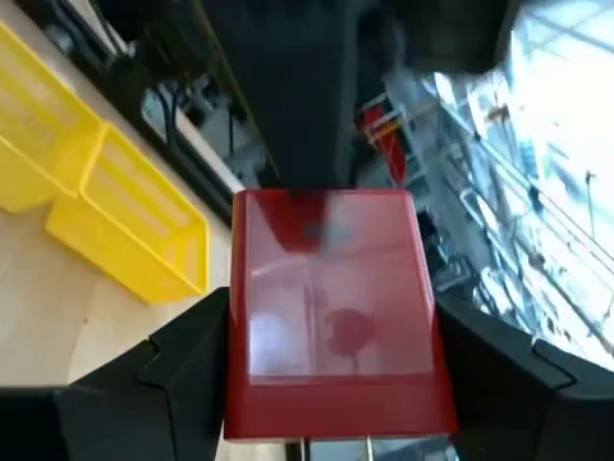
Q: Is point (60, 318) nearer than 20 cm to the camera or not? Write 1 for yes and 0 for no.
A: 0
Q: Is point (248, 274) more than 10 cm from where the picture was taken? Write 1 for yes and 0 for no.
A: 0
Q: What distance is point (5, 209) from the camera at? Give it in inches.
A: 11
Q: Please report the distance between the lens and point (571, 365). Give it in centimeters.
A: 7
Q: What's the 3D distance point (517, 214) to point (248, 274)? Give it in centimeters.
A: 506
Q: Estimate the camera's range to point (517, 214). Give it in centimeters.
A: 460
